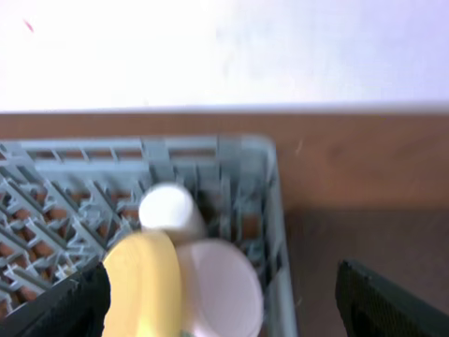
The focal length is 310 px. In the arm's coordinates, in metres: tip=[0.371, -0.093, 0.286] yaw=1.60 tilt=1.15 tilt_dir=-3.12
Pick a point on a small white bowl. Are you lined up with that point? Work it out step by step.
Small white bowl: at (221, 285)
Spot straight below the gripper: below the image
Gap right in the image ≈ 0.010 m
Gap up in the image ≈ 0.062 m
Image right, in the arm's axes = (cos(yaw), sin(yaw)) = (cos(1.60), sin(1.60)) = (-0.029, 1.000)
Image up, in the arm's axes = (-sin(yaw), cos(yaw)) = (-1.000, -0.029)
Move = gap right * image right + gap up * image up = 0.010 * (-0.029, 1.000) + 0.062 * (-1.000, -0.029) = (-0.062, 0.008) m
Goal = tip + move = (0.371, -0.093) + (-0.062, 0.008) = (0.309, -0.085) m
Distance to move = sqrt((-0.062)^2 + 0.008^2) = 0.063 m
Lined up (within 0.02 m)? 0.063 >= 0.02, so no
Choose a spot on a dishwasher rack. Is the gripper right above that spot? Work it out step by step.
Dishwasher rack: at (197, 148)
Spot straight below the gripper: below the image
Gap right in the image ≈ -0.020 m
Gap up in the image ≈ 0.231 m
Image right, in the arm's axes = (cos(yaw), sin(yaw)) = (cos(1.60), sin(1.60)) = (-0.029, 1.000)
Image up, in the arm's axes = (-sin(yaw), cos(yaw)) = (-1.000, -0.029)
Move = gap right * image right + gap up * image up = -0.020 * (-0.029, 1.000) + 0.231 * (-1.000, -0.029) = (-0.230, -0.027) m
Goal = tip + move = (0.371, -0.093) + (-0.230, -0.027) = (0.141, -0.120) m
Distance to move = sqrt((-0.230)^2 + (-0.027)^2) = 0.232 m
Lined up (within 0.02 m)? 0.232 >= 0.02, so no
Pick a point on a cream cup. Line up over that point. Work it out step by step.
Cream cup: at (169, 208)
Spot straight below the gripper: below the image
Gap right in the image ≈ -0.044 m
Gap up in the image ≈ 0.134 m
Image right, in the arm's axes = (cos(yaw), sin(yaw)) = (cos(1.60), sin(1.60)) = (-0.029, 1.000)
Image up, in the arm's axes = (-sin(yaw), cos(yaw)) = (-1.000, -0.029)
Move = gap right * image right + gap up * image up = -0.044 * (-0.029, 1.000) + 0.134 * (-1.000, -0.029) = (-0.133, -0.048) m
Goal = tip + move = (0.371, -0.093) + (-0.133, -0.048) = (0.238, -0.141) m
Distance to move = sqrt((-0.133)^2 + (-0.048)^2) = 0.141 m
Lined up before the move (within 0.02 m)? 0.141 >= 0.02, so no
